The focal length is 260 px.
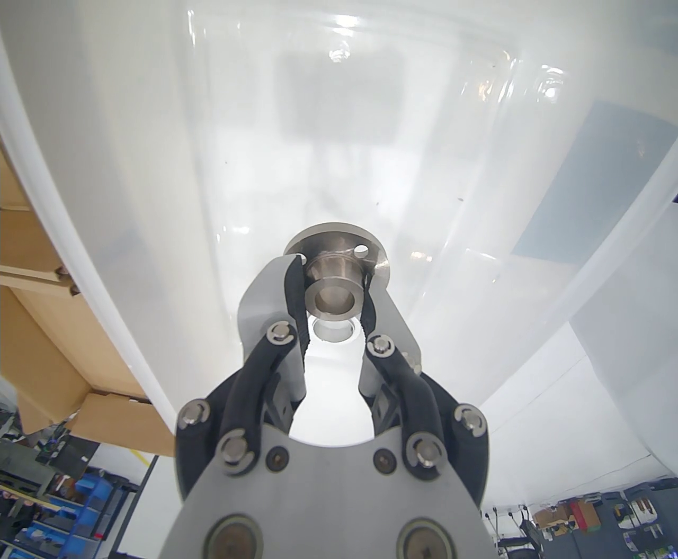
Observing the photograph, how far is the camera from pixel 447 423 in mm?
72

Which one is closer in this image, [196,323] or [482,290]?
[482,290]

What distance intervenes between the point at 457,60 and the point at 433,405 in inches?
6.22

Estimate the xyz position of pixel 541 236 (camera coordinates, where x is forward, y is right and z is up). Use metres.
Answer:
(0.172, 0.149, 0.033)

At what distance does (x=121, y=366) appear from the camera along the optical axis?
1.066ft

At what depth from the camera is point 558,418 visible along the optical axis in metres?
1.741

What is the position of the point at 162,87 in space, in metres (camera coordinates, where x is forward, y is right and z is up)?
(0.134, -0.095, 0.111)

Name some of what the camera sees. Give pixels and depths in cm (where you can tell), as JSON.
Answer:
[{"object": "metal flanged bushing", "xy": [339, 253], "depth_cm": 12.8}, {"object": "pale ring", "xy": [333, 329]}]

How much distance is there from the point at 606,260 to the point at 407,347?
8.62 inches

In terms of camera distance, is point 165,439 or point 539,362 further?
point 539,362

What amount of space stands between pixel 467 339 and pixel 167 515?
2.849ft

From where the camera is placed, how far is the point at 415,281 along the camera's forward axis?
0.676ft

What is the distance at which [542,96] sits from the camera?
4.86 inches

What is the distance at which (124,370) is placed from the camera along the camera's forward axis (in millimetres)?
331

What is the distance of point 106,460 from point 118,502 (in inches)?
44.42

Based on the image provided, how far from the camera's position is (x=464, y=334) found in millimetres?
240

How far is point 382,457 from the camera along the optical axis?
6.0cm

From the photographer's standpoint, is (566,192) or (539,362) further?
(539,362)
